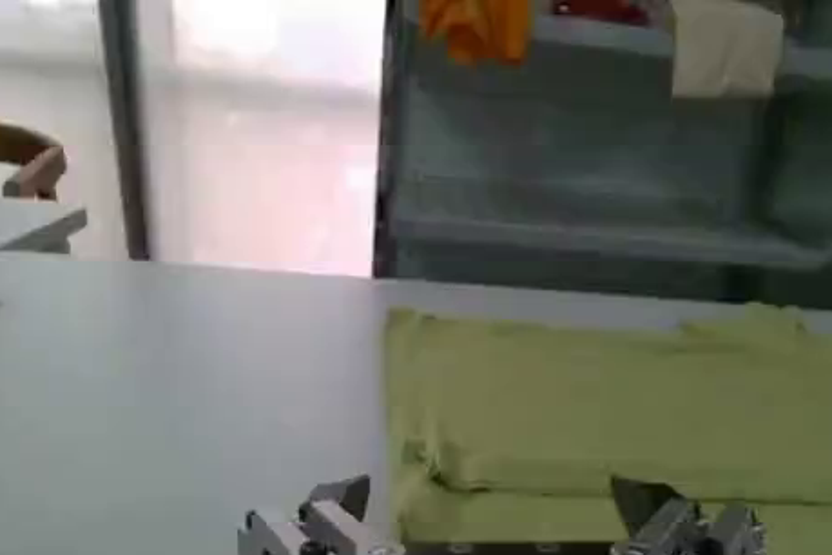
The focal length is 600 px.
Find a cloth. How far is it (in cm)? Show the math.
Location: (488, 38)
Opposite edges: (423, 31), (528, 31)
Apparent size = 528 − 423 = 105 px
Physical size ≈ 17.5 cm
Depth = focal length × physical size / apparent size = 600 × 17.5 / 105 = 100.0 cm
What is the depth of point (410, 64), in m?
1.336
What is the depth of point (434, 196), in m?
1.278
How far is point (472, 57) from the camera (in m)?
1.006
